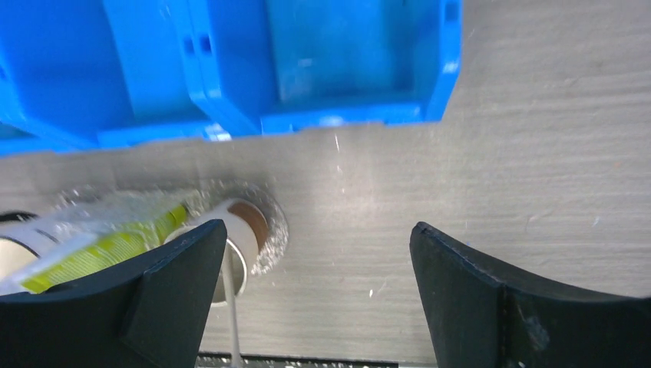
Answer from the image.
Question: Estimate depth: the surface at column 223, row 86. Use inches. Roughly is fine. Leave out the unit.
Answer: 8

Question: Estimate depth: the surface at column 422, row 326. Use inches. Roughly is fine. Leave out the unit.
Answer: 14

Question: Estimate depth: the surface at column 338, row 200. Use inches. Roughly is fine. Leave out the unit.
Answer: 13

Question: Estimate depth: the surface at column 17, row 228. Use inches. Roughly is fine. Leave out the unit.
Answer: 12

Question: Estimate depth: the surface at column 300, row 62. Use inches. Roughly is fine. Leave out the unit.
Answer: 12

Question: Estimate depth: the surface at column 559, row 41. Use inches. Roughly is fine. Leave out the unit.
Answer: 10

